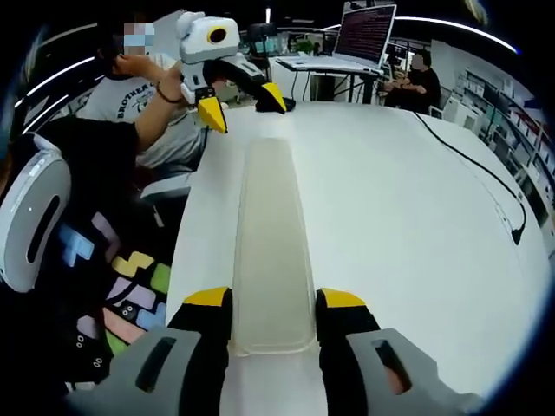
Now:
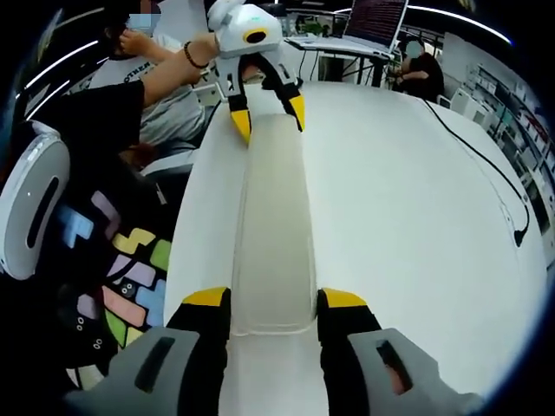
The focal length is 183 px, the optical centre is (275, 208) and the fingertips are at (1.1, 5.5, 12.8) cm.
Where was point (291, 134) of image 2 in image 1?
[284, 152]
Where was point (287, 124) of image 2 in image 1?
[280, 143]
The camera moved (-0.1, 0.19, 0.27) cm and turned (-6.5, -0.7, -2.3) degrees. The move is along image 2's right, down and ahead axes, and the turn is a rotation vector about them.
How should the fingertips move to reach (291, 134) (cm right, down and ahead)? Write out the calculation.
Same point in image 1: (284, 152)
Lens distortion: small
With the camera's turn undone = (284, 152) rotated by (6.5, 0.7, 2.3) degrees = (289, 129)
Disparity in y = 129 - 134 = -5 px, too small to triangulate
Depth ≈ 18.6 cm
Right of the camera ≈ 1.8 cm
Down from the camera ≈ -7.9 cm
Offset = (right, down, depth) - fingertips = (1.8, -7.9, 18.6) - (1.1, 5.5, 12.8) = (0.7, -13.4, 5.8) cm
Is that point where the fingertips would close? no
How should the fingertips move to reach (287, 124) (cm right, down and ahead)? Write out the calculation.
Same point in image 1: (280, 143)
Lens distortion: small
With the camera's turn undone = (280, 143) rotated by (6.5, 0.7, 2.3) degrees = (286, 119)
Disparity in y = 119 - 124 = -5 px, too small to triangulate
Depth ≈ 19.8 cm
Right of the camera ≈ 1.4 cm
Down from the camera ≈ -9.7 cm
Offset = (right, down, depth) - fingertips = (1.4, -9.7, 19.8) - (1.1, 5.5, 12.8) = (0.3, -15.2, 7.0) cm
Is that point where the fingertips would close? no
